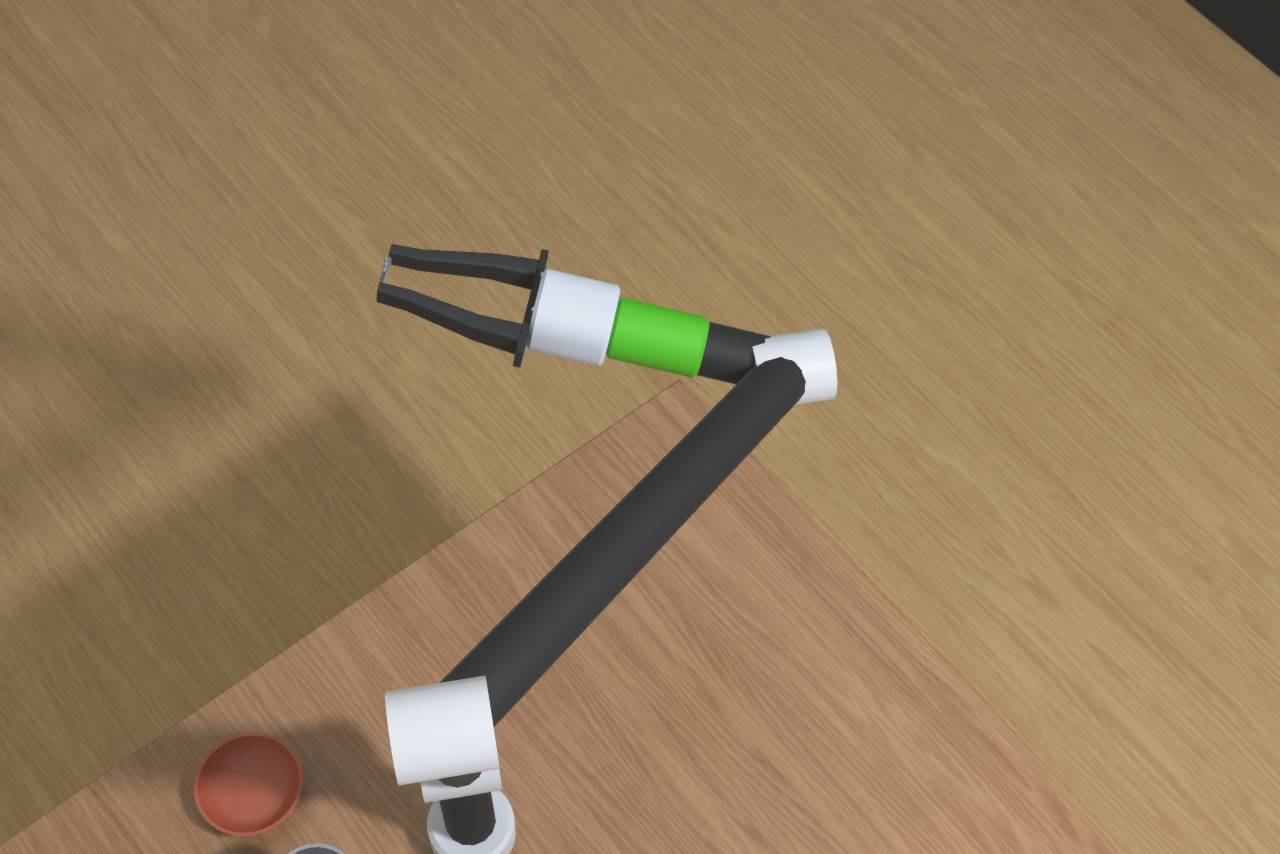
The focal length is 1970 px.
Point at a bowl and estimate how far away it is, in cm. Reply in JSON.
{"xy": [248, 784], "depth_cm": 169.2}
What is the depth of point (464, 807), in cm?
155.4
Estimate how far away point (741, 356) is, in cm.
150.8
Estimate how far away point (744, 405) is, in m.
1.447
